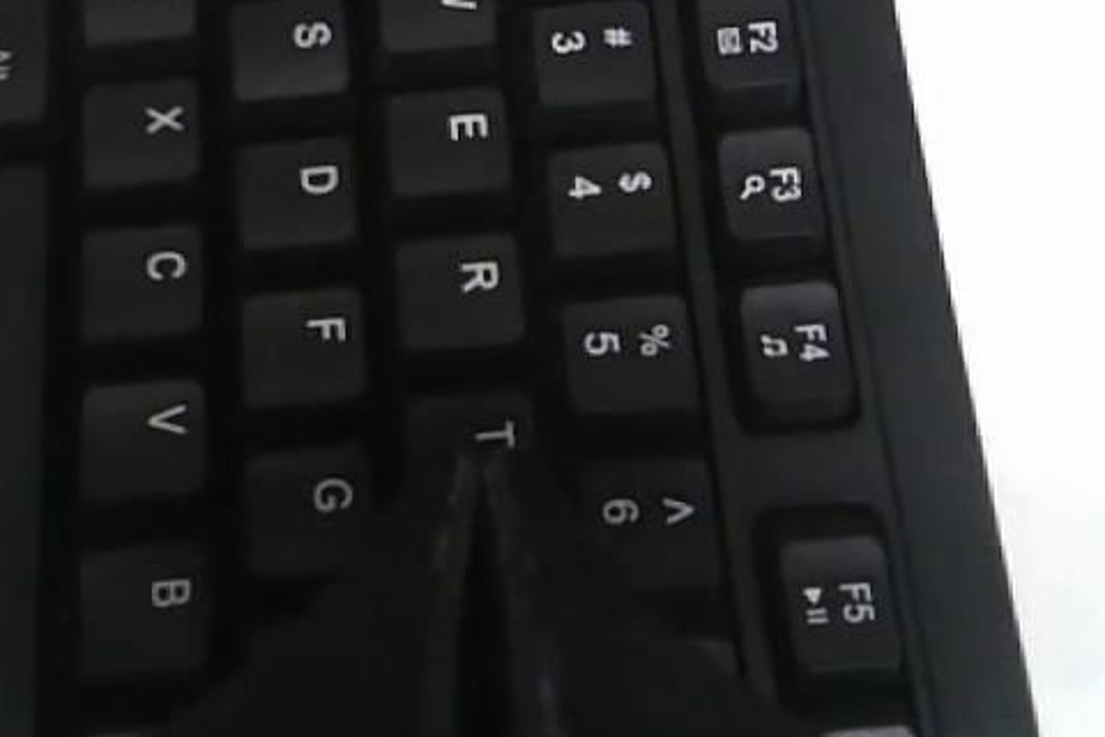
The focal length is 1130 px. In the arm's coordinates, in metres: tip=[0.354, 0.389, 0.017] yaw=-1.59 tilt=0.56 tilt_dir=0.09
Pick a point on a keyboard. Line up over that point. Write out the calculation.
Keyboard: at (307, 187)
Going straight down, the gripper lands at: (479, 593)
Offset right in the image ≈ -0.022 m
Offset up in the image ≈ 0.048 m
Image right, in the arm's axes = (cos(yaw), sin(yaw)) = (cos(-1.59), sin(-1.59)) = (-0.019, -1.000)
Image up, in the arm's axes = (-sin(yaw), cos(yaw)) = (1.000, -0.019)
Move = offset right × image right + offset up × image up = -0.022 × (-0.019, -1.000) + 0.048 × (1.000, -0.019) = (0.048, 0.021) m
Goal = tip + move = (0.354, 0.389) + (0.048, 0.021) = (0.402, 0.410) m
Distance to move = √(0.048² + 0.021²) = 0.052 m
Lined up already (within 0.02 m)? 0.052 ≥ 0.02, so no
